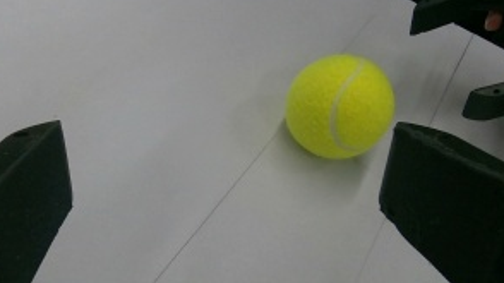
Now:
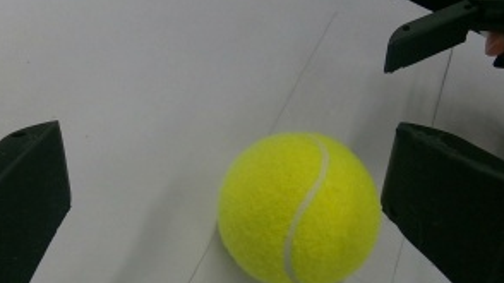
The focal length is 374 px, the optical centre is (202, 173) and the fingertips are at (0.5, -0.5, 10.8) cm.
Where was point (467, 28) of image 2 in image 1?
[471, 5]
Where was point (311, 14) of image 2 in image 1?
[354, 12]
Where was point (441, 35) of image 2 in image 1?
[452, 9]
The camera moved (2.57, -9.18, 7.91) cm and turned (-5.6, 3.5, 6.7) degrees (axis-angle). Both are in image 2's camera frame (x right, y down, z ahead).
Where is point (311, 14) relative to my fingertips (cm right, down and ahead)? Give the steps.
Same point in image 1: (354, 12)
Lens distortion: small
With the camera's turn undone = (354, 12) rotated by (5.6, -3.5, -6.7) degrees = (313, -45)
Disparity in y = -45 - 14 = -59 px
Pixels from centre = -45 - 173 = -218 px
Depth = (focal length * move down - pixels from centre * move ahead) / disparity = (374 * (-9.18) - (-218) * 7.91) / (-59) = (-3433.32 - (-1724.38)) / (-59) = -1708.94 / (-59) = 29.0 cm
Right of the camera = (x - centre x) * depth / focal length = (311 - 202) * 29.0 / 374 = 8.5 cm
Down from the camera = (y - centre y) * depth / focal length = (14 - 173) * 29.0 / 374 = -12.3 cm
Offset = (right, down, depth) - fingertips = (8.5, -12.3, 29.0) - (0.5, -0.5, 10.8) = (8.0, -11.8, 18.2) cm
If I closed now, would that point be between the fingertips? no
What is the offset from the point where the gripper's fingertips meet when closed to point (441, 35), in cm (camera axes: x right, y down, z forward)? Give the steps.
Same point in image 1: (452, 9)
Lens distortion: small
With the camera's turn undone = (452, 9) rotated by (5.6, -3.5, -6.7) degrees = (409, -57)
Disparity in y = -57 - 35 = -92 px
Pixels from centre = -57 - 173 = -230 px
Depth = (focal length * move down - pixels from centre * move ahead) / disparity = (374 * (-9.18) - (-230) * 7.91) / (-92) = (-3433.32 - (-1819.3)) / (-92) = -1614.02 / (-92) = 17.5 cm
Right of the camera ~ 11.3 cm
Down from the camera ~ -6.6 cm
Offset = (right, down, depth) - fingertips = (11.3, -6.6, 17.5) - (0.5, -0.5, 10.8) = (10.8, -6.1, 6.7) cm
If I closed now, would that point be between the fingertips? no
